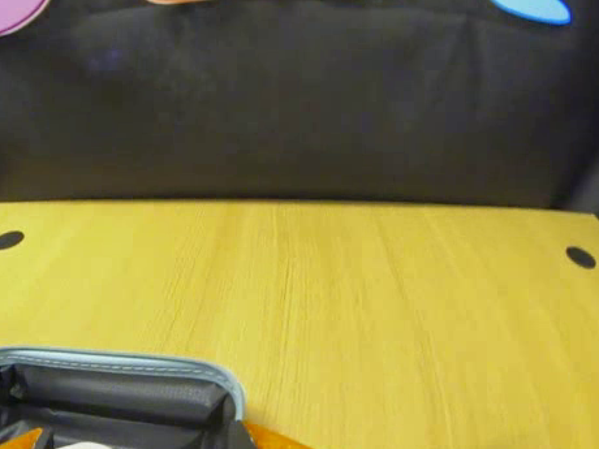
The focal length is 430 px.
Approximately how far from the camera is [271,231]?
583mm

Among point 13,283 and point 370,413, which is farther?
point 13,283

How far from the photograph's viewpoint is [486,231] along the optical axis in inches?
24.63

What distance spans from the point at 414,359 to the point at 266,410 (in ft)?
0.525

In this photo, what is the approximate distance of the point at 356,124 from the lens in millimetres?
602

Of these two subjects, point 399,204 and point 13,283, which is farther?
point 399,204

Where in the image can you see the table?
(343, 327)

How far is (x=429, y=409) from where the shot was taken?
329mm

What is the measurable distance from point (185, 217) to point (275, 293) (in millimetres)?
222

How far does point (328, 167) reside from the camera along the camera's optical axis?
635 millimetres

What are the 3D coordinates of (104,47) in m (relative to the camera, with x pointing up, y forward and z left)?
(0.287, 0.484, 0.241)

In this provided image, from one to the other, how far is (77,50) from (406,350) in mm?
588

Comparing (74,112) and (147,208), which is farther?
(147,208)

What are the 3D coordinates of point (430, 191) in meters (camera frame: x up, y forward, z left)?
(0.062, 0.674, -0.224)

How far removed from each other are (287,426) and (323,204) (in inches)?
16.63

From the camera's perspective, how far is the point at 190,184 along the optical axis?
62.3 cm

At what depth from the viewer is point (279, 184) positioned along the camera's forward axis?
644 mm

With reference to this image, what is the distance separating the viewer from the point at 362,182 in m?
0.656
